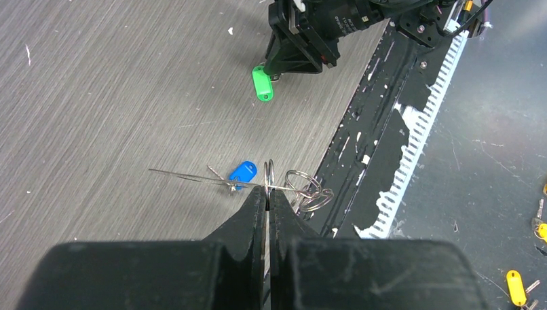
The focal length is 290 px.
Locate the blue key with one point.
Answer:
(242,172)

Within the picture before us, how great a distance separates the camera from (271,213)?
106mm

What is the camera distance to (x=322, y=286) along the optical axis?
31 millimetres

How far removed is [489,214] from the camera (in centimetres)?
43.7

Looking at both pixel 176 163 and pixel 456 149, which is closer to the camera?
pixel 176 163

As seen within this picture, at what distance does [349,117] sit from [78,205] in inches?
14.04

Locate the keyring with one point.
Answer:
(199, 179)

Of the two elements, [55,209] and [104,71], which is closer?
[55,209]

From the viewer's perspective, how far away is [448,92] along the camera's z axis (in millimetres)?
450

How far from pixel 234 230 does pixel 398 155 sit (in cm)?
38.1

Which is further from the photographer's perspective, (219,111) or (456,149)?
(456,149)

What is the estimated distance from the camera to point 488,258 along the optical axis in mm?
427

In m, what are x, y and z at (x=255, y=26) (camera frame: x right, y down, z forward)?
(-0.025, -0.175, 0.400)

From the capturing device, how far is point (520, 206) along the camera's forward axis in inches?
17.71

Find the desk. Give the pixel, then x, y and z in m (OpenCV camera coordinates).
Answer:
(85, 93), at (-0.225, -0.073, 0.345)

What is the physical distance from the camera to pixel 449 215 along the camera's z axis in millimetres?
423

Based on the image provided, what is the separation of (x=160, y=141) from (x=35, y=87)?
0.15m

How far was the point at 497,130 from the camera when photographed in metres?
0.46

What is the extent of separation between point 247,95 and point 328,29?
140 mm

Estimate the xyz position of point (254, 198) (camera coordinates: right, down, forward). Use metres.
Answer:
(-0.008, 0.018, 0.123)
